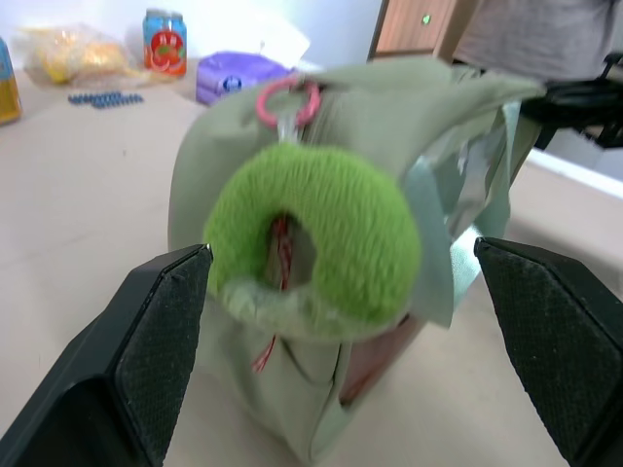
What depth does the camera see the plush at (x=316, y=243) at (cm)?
10 cm
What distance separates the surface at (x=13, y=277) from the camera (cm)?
23 cm
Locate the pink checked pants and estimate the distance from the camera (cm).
No pink checked pants in this image
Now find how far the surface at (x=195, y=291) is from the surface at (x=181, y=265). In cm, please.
1 cm
